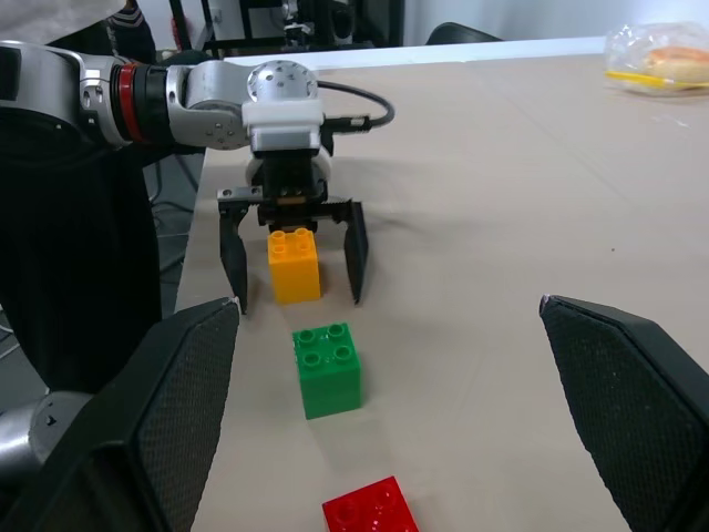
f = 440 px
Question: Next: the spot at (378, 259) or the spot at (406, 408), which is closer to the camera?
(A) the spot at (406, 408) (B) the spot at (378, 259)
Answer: A

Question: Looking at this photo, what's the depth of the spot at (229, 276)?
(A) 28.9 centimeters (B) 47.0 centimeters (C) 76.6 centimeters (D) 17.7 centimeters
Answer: A

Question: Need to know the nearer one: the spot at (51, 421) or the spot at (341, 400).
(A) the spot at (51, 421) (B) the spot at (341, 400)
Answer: B

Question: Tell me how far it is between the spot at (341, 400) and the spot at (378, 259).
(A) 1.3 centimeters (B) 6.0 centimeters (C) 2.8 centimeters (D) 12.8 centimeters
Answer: D

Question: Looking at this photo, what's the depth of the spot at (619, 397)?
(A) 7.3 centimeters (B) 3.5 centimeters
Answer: A

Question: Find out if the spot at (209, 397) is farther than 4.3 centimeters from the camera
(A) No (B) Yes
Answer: B

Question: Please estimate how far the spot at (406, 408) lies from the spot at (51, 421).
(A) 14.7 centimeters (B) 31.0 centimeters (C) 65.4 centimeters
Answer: B

